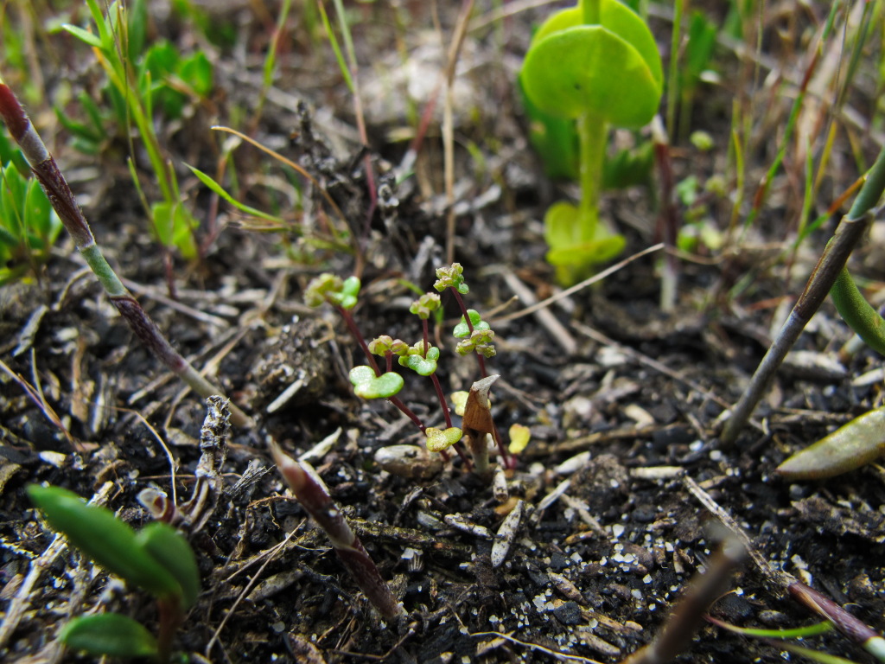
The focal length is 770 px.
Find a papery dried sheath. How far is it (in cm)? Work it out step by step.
Position in the image: (336, 532)
Edges: (274, 443), (397, 617)
Size in the image = √((397 − 274)² + (617 − 443)²) = 213 px
Actual size ≈ 2.2 cm
Depth = focal length × actual size / size in the image = 770 × 2.2 / 213 = 8.0 cm
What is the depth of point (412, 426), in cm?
10.8
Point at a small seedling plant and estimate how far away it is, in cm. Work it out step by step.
Position in the image: (423, 362)
Edges: (329, 273), (510, 459)
Size in the image = √((510 − 329)² + (459 − 273)²) = 260 px
Actual size ≈ 3.0 cm
Depth = focal length × actual size / size in the image = 770 × 3.0 / 260 = 8.9 cm
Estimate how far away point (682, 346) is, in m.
0.125
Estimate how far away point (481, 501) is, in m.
0.101
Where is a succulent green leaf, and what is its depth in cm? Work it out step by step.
Position in the image: (104, 539)
Edges: (29, 486), (180, 596)
Size in the image = √((180 − 29)² + (596 − 486)²) = 187 px
Actual size ≈ 1.7 cm
Depth = focal length × actual size / size in the image = 770 × 1.7 / 187 = 7.0 cm
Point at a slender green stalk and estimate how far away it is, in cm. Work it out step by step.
Position in the image: (591, 172)
Edges: (588, 241), (593, 117)
Size in the image = √((593 − 588)² + (241 − 117)²) = 124 px
Actual size ≈ 2.0 cm
Depth = focal length × actual size / size in the image = 770 × 2.0 / 124 = 12.4 cm
